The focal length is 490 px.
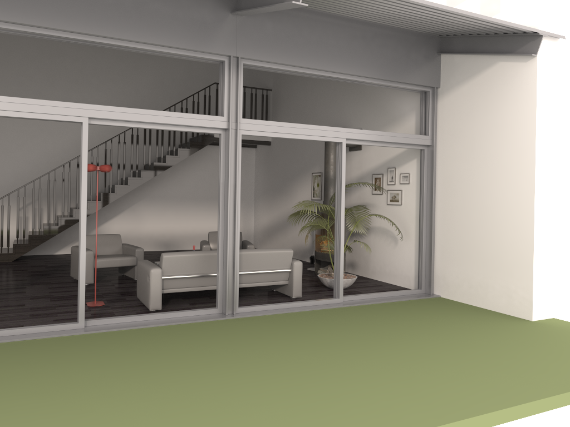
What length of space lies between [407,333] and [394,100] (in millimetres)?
4267

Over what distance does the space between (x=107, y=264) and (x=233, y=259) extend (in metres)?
2.78

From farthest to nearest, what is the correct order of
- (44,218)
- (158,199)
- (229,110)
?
(158,199)
(44,218)
(229,110)

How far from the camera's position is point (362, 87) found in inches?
354

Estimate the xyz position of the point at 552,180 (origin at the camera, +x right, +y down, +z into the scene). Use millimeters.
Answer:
(3263, -164, 6018)

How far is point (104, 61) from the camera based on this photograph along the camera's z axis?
12501 mm

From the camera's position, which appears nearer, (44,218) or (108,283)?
(108,283)

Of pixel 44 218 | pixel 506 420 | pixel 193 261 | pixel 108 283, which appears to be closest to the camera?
pixel 506 420

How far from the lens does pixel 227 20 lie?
5.76 m

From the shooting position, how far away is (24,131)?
10.8 m

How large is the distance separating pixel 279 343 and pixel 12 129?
8.81 meters

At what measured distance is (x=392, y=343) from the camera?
4.86 meters

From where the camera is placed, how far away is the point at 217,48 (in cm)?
571

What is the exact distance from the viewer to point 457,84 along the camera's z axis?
22.9ft

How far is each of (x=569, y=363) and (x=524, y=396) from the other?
3.52 feet

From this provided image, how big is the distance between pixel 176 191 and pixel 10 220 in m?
3.70

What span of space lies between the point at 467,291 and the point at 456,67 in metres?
3.14

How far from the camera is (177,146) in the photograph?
12.4 m

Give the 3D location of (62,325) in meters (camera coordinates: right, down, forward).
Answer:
(-2.28, 1.34, 5.04)

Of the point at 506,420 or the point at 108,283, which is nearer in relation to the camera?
the point at 506,420

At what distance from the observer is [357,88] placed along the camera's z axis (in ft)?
30.0

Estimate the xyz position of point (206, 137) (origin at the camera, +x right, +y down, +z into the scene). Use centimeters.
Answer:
(-186, -135, 1167)

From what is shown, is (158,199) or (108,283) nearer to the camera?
(108,283)
